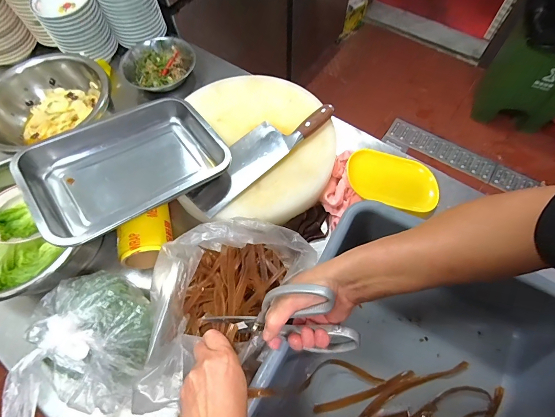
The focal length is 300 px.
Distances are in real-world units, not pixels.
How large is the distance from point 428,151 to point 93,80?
1.66 m

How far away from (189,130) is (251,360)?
1.405 ft

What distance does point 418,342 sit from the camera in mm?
505

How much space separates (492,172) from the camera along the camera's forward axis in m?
1.64

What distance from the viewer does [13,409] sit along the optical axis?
348mm

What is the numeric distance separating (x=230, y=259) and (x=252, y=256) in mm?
38

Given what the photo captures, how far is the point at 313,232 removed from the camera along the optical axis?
23.02 inches

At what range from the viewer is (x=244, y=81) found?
2.264ft

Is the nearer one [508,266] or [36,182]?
[508,266]

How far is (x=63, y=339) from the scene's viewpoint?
362mm

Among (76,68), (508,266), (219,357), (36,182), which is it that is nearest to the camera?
(508,266)

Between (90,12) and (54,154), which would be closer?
(54,154)

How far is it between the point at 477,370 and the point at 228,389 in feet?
1.31

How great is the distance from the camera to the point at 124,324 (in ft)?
1.38

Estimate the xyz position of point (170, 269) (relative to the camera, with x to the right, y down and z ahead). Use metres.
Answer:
(-0.159, 0.091, 0.451)

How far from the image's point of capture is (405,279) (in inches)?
12.38

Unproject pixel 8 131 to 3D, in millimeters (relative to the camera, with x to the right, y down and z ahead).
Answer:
(-534, -153, 599)

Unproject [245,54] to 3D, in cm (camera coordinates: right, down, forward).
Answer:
(-16.4, -79.7, 156.8)

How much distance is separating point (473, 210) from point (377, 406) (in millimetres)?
343

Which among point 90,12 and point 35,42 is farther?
point 35,42

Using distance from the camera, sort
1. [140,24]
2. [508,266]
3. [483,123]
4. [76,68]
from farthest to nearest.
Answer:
[483,123] > [140,24] > [76,68] > [508,266]

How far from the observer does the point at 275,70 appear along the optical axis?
1604 mm

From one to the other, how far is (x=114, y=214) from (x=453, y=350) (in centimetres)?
60.8
